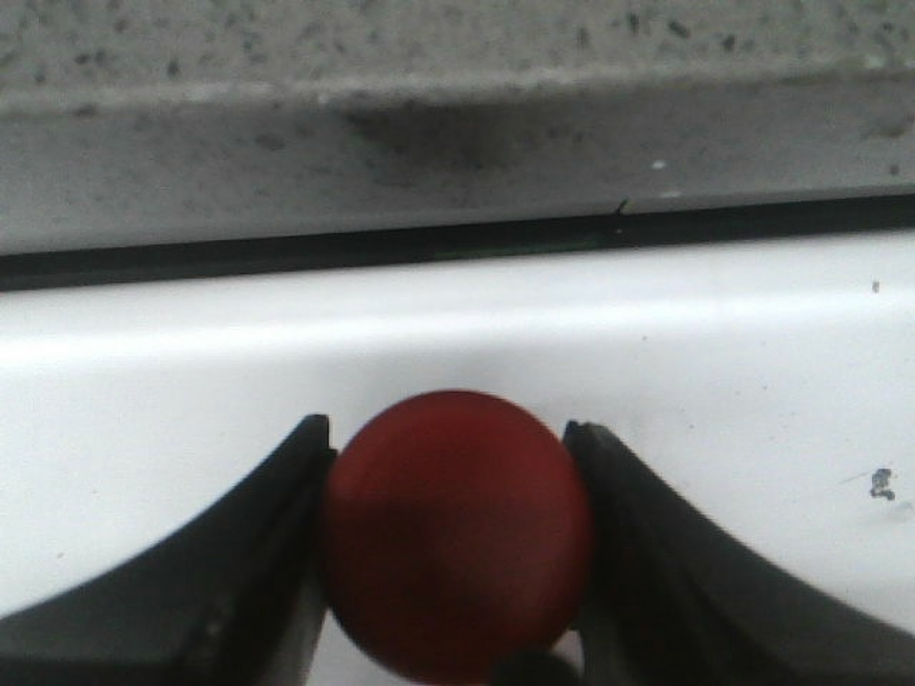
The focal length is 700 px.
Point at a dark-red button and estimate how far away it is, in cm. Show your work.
Position in the image: (455, 533)
Endpoints: (322, 538), (591, 538)
Apparent size = 591 - 322 = 269 px
Actual size ≈ 3.7 cm
Distance from the camera = focal length * actual size / apparent size = 700 * 3.7 / 269 = 9.6 cm
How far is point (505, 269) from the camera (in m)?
0.183
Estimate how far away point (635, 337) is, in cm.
17.9
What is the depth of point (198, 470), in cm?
16.8
